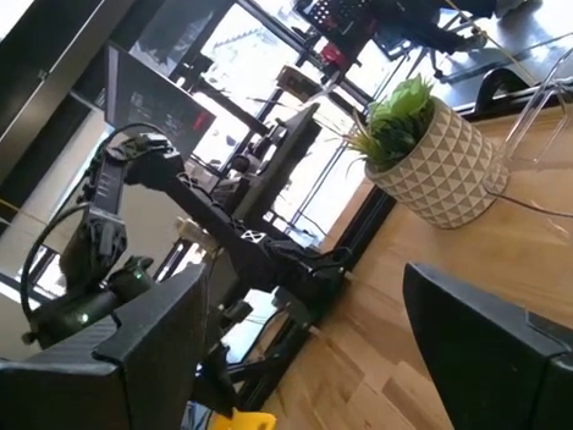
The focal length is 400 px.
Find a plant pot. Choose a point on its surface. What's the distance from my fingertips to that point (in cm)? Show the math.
Where the fingertips would meet: at (310, 277), depth ≈ 10.9 cm
Plant pot: at (437, 177), depth ≈ 46.3 cm
Forward = object depth - fingertip depth = 46.3 - 10.9 = 35.4 cm
Right of the fingertips ≈ 18.4 cm
Down from the fingertips ≈ -5.7 cm
Distance = sqrt(forward^2 + right^2 + down^2) = sqrt(35.4^2 + 18.4^2 + (-5.7)^2) = 40.3 cm
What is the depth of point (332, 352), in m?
0.579
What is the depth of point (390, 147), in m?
0.479
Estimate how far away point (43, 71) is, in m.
2.964
